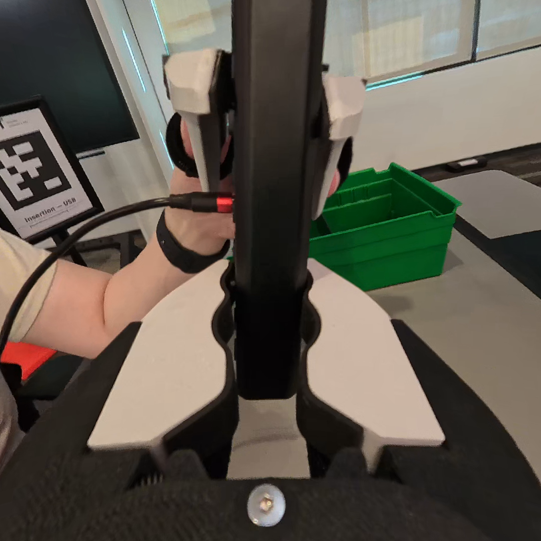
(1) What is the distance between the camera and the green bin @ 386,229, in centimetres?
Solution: 37.7 centimetres.
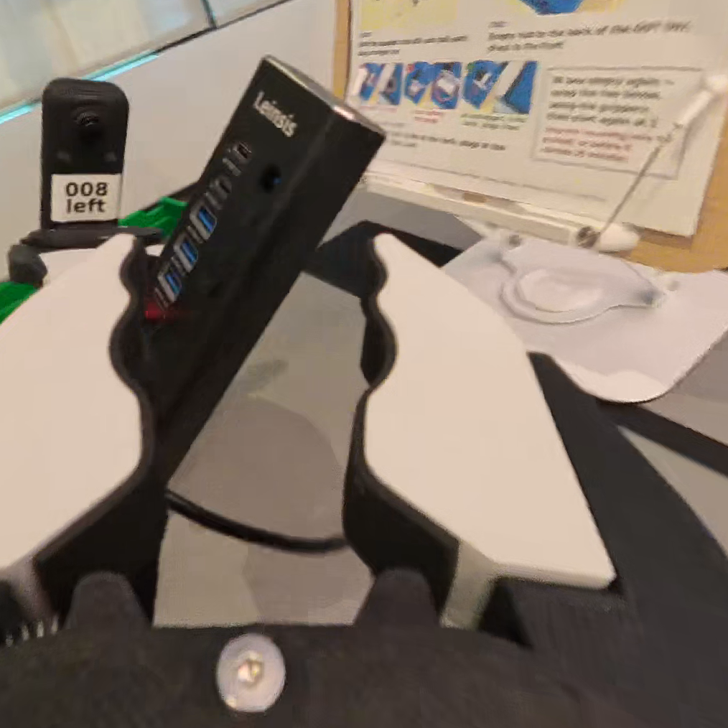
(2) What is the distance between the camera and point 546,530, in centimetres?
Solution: 7.5 centimetres.
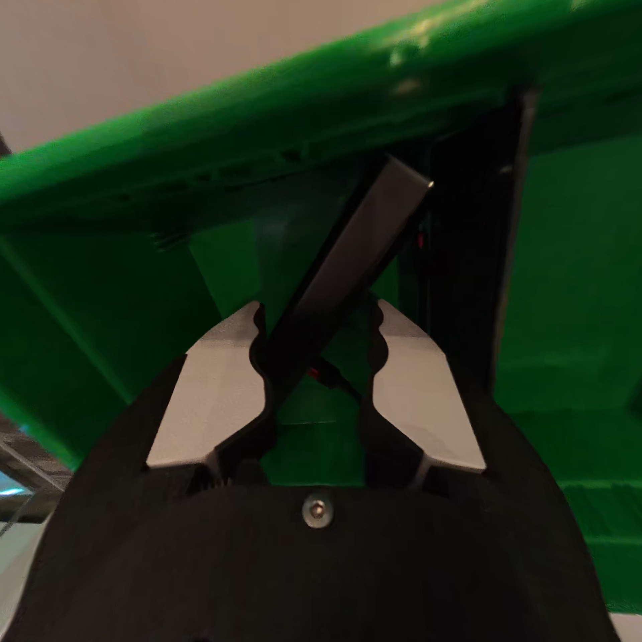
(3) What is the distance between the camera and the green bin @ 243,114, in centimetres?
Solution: 4.0 centimetres.
